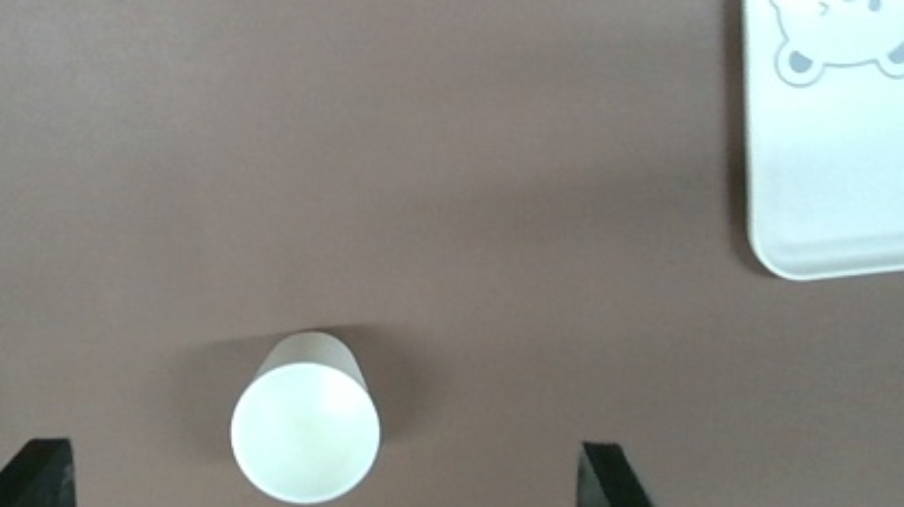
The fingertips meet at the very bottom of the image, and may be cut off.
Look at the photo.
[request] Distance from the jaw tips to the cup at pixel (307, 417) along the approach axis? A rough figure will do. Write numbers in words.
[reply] twenty-seven centimetres
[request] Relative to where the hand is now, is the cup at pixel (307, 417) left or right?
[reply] left
